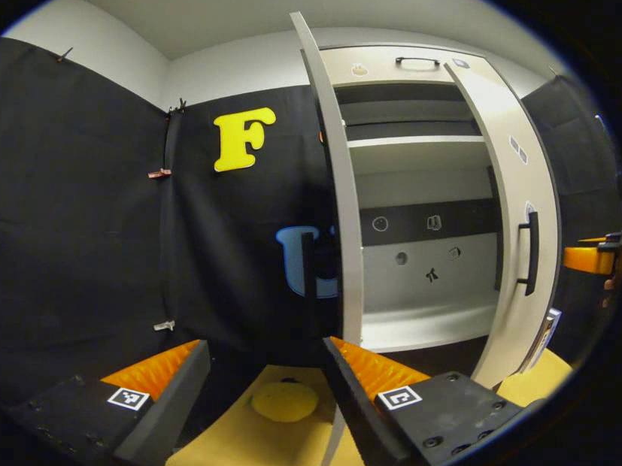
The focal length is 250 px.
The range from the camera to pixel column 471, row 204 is 615 mm.
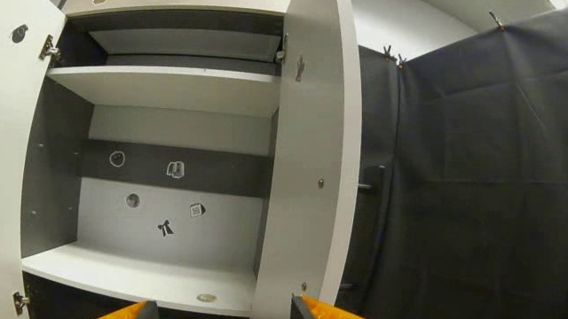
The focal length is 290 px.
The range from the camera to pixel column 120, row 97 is 584 mm.
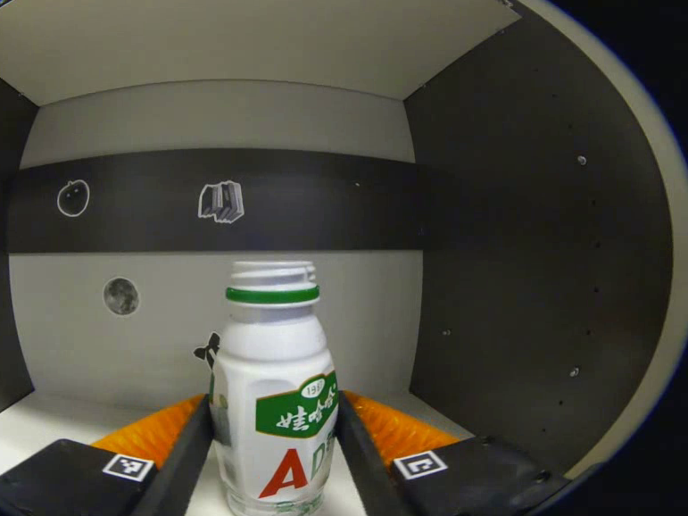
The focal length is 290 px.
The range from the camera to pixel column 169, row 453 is 67 mm.
